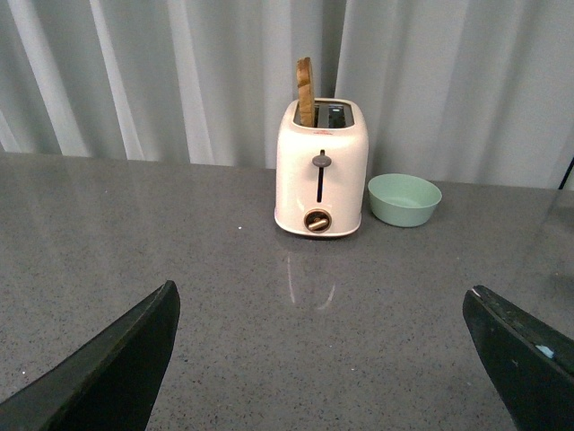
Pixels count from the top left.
> How much greater is the camera distance to the spot at pixel (75, 173) than to the spot at pixel (521, 337) in centimetres? Digits only.
67.4
> How much greater is the camera distance to the spot at pixel (461, 65) than to the toaster at (322, 167) in centimetres? Digits only.
16.7
> How much greater is the camera distance to the spot at pixel (33, 84) than to the spot at pixel (511, 396) in centimetres? Digits only.
67.8
> How much greater is the camera distance to the spot at pixel (435, 219) than to the spot at pixel (556, 285) in centimetres? Digits only.
13.9
> How far is the spot at pixel (461, 65) from the toaster at (322, 167) in centimetres? Digits only.
37.2
